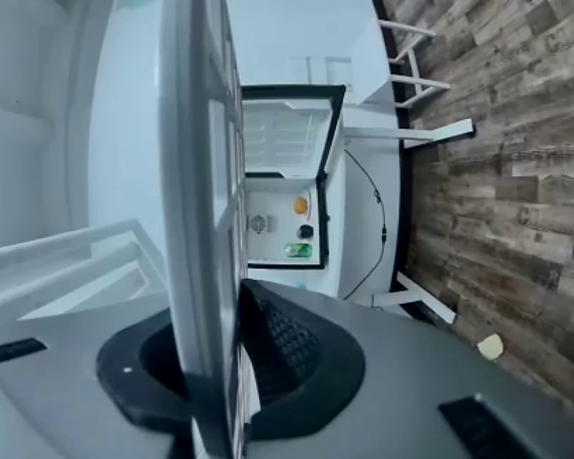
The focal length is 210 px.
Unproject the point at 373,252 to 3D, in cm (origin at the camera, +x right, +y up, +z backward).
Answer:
(57.7, -16.5, -145.9)

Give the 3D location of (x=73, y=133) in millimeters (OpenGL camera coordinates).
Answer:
(-1743, 708, -1055)

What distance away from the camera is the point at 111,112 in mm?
1059

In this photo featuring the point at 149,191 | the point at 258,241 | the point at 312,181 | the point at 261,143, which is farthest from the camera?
the point at 149,191

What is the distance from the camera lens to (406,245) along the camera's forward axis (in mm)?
1487

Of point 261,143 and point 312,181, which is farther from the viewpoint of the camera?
point 312,181

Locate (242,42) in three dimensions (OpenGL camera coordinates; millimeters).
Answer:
(-256, 1328, -1117)

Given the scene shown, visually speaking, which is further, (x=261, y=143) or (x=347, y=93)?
(x=347, y=93)

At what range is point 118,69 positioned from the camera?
986 mm

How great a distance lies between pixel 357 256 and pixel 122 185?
170.6 cm

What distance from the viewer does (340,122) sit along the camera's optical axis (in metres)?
0.707

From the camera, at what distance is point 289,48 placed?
1167 mm

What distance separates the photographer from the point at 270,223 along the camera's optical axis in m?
1.085

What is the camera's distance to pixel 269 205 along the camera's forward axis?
109.2 centimetres

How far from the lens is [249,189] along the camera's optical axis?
1057 millimetres

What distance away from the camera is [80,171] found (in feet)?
3.722

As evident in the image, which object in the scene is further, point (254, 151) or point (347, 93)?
point (347, 93)

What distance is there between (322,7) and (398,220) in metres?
1.712

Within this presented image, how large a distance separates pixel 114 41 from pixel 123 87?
54.7 centimetres

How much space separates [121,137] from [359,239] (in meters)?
1.818

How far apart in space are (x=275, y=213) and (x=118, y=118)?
135.4 cm

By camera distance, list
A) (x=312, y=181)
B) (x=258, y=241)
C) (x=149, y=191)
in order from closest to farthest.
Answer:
1. (x=312, y=181)
2. (x=258, y=241)
3. (x=149, y=191)

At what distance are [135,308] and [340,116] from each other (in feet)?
2.617
